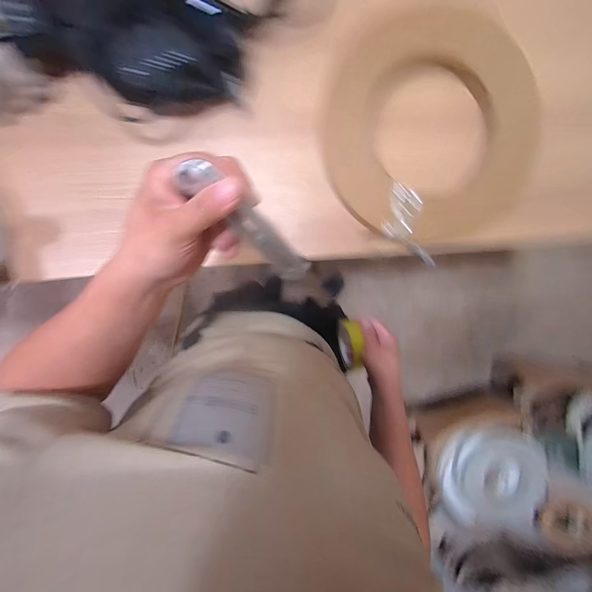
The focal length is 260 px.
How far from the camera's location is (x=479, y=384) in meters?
1.316

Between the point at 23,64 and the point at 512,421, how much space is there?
5.784 ft

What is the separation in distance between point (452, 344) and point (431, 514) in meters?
0.788

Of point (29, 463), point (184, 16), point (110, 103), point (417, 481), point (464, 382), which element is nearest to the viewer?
point (29, 463)

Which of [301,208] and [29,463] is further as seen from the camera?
[301,208]

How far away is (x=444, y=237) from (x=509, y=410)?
1187 mm

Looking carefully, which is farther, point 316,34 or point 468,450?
point 468,450

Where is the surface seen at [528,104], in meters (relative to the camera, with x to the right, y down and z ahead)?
(0.313, -0.258, 0.357)

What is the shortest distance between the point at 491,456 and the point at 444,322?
1.955 ft

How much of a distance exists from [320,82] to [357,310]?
44.23 inches

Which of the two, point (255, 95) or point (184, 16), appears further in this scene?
point (255, 95)

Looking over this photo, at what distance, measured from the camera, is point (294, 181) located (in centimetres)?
40.2

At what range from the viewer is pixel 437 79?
37.6 cm

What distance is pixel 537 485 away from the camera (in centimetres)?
112.8

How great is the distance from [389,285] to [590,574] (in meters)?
1.253

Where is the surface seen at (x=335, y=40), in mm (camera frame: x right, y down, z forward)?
(52, -339, 347)

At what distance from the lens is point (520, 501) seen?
112.3cm

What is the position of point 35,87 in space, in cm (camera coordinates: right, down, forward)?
(-33.3, -26.6, 32.8)

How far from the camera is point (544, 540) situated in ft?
3.708

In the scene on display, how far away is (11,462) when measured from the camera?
0.155m

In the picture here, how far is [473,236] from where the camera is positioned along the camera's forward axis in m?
0.435

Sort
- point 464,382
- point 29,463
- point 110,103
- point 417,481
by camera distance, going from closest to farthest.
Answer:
1. point 29,463
2. point 110,103
3. point 417,481
4. point 464,382

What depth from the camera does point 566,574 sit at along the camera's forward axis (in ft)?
3.197
